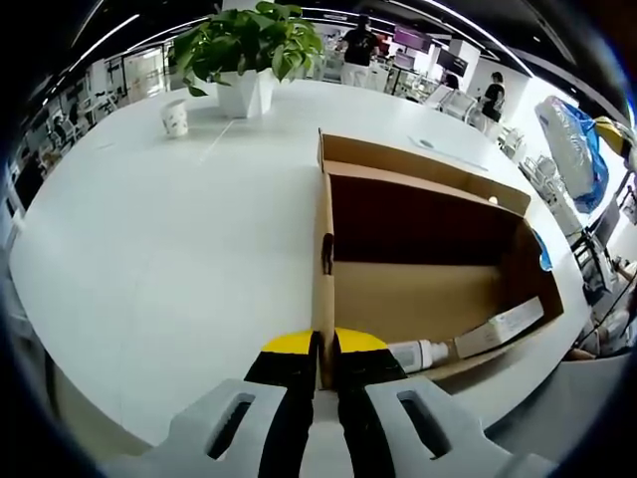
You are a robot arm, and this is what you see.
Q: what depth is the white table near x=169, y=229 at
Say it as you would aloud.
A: two hundred twelve millimetres
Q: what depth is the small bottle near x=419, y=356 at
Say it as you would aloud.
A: one hundred forty-two millimetres
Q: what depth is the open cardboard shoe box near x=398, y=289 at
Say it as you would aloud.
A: two hundred three millimetres
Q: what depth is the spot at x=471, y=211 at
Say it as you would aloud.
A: one hundred eighty-nine millimetres
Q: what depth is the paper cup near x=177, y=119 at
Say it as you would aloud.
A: three hundred twenty millimetres
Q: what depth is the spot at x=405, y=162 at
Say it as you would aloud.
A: three hundred thirteen millimetres
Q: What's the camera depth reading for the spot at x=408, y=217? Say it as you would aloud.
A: one hundred ninety-two millimetres
